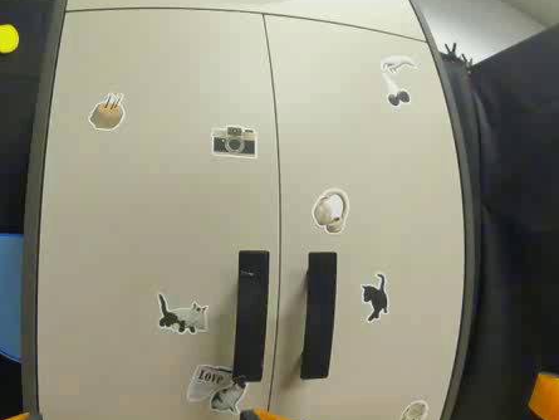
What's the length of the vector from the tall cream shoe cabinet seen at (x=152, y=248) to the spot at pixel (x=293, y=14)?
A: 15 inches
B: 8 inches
A: 15 inches
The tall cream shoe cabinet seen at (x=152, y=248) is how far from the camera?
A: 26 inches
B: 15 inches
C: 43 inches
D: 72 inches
B: 15 inches
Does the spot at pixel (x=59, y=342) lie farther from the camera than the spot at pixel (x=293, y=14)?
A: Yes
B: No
B: No
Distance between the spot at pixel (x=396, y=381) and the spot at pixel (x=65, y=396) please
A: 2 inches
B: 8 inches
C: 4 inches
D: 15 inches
D: 15 inches
